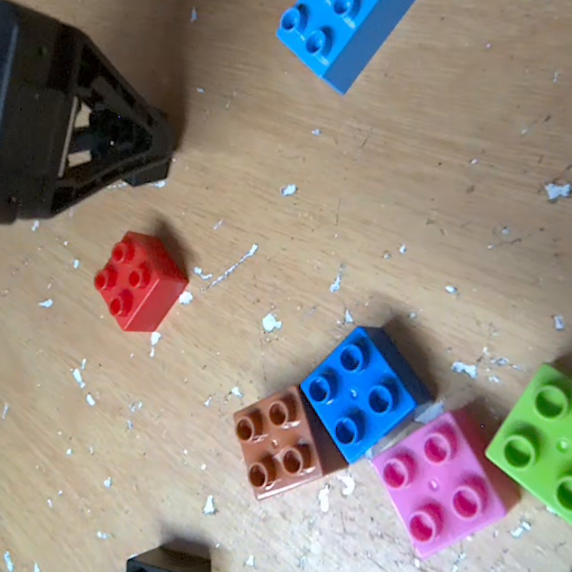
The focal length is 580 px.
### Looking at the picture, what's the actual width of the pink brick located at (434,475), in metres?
Around 0.031 m, I'd say.

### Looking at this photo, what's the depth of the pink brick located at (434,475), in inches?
I'd say 7.1 in.

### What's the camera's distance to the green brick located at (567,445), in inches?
It's 6.3 in away.

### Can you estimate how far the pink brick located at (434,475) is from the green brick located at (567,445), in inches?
Best guess: 1.6 in.

